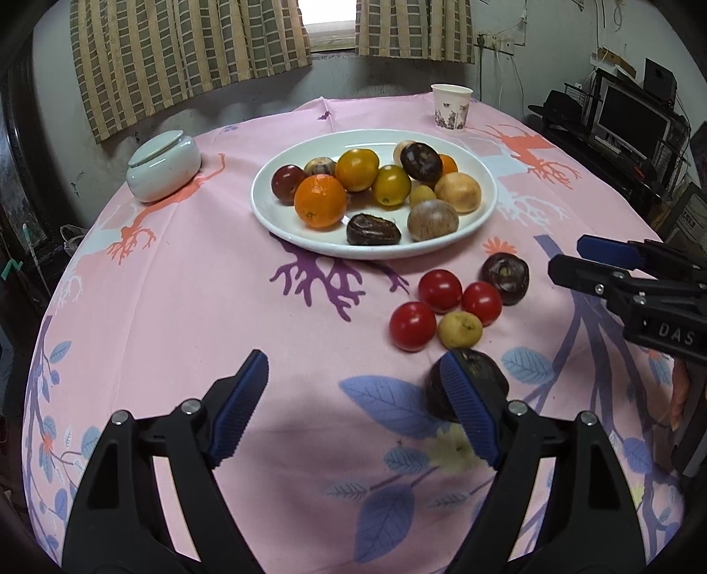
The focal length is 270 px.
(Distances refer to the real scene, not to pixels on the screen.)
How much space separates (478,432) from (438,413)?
0.240 feet

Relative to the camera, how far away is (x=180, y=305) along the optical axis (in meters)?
0.199

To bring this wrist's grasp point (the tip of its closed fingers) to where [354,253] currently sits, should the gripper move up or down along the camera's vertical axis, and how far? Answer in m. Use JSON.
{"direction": "up", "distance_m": 0.053}

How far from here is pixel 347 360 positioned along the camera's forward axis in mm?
167

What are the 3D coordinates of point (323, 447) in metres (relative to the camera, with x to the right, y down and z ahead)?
(-0.017, 0.094, 0.131)

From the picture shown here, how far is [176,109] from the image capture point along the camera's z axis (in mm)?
713

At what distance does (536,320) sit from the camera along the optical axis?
0.557 feet

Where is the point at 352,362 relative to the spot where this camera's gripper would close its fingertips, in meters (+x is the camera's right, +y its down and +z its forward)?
(0.000, 0.017, 0.035)

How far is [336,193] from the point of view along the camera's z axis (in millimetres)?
215

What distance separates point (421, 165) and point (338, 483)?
24.9 centimetres

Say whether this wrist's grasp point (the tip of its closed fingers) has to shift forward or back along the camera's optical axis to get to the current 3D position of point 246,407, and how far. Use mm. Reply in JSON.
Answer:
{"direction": "back", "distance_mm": 46}

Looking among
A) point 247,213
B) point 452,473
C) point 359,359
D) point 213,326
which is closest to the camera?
point 452,473

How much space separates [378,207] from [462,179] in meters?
0.085

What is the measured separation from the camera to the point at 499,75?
2.711ft

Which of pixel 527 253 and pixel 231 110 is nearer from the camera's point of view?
pixel 527 253

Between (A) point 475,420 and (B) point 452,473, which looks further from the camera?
(B) point 452,473

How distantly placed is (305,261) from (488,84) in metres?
1.238

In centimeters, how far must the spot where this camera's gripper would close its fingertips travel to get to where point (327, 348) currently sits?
4.6

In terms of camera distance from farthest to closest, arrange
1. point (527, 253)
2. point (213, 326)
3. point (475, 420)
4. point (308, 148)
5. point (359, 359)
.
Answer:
point (308, 148)
point (527, 253)
point (213, 326)
point (359, 359)
point (475, 420)

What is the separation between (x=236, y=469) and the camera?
0.397 ft

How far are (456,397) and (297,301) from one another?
136 millimetres

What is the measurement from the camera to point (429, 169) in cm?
22.7

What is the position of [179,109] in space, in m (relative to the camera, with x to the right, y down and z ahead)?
(-0.657, -0.647, 0.718)

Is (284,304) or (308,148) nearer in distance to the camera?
(284,304)

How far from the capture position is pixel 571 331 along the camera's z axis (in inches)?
6.25

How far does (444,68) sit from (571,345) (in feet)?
3.754

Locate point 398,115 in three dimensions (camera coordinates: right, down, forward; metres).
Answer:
(0.085, -0.311, 0.441)
